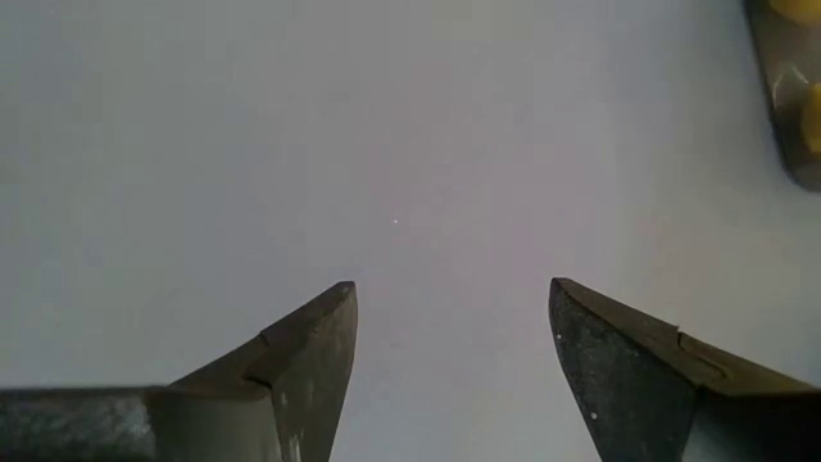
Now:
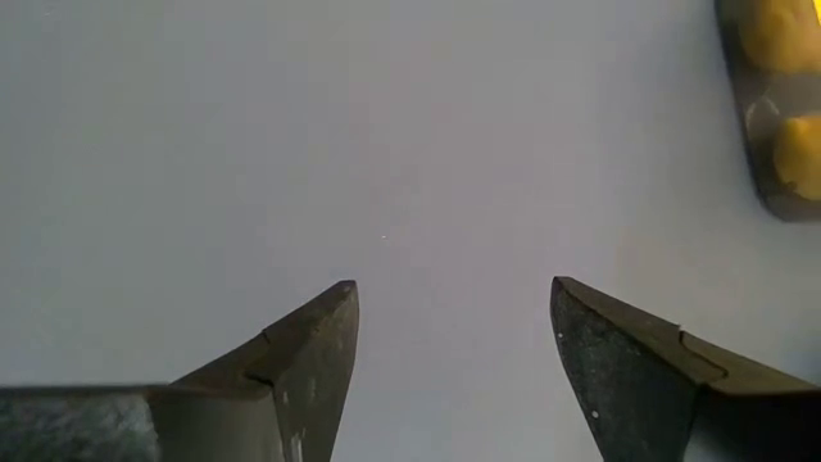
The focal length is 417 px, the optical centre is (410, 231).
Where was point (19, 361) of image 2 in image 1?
[49, 352]
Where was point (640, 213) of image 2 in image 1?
[659, 189]
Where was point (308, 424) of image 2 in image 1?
on the gripper
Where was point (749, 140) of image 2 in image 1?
[775, 107]
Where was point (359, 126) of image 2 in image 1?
[368, 111]
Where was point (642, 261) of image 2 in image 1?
[661, 238]
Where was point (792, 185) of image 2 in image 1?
[818, 155]
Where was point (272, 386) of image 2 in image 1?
on the gripper
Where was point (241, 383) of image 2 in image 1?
on the gripper
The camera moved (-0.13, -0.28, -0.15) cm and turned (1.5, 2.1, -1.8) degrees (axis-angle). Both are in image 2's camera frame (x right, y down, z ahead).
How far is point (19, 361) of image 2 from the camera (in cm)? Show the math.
Same point in image 1: (49, 352)
Lens distortion: small
With the camera's turn undone = (49, 352) rotated by (-1.5, -2.1, 1.8) degrees = (14, 356)
Disparity in x = 14 - 19 = -5 px, too small to triangulate
Depth by eye: about 19.0 cm
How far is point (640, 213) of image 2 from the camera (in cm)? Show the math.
Same point in image 1: (659, 189)
Lens distortion: small
With the camera's turn undone = (659, 189) rotated by (-1.5, -2.1, 1.8) degrees = (639, 208)
Disparity in y = 208 - 213 = -5 px, too small to triangulate
Depth by eye: about 25.1 cm
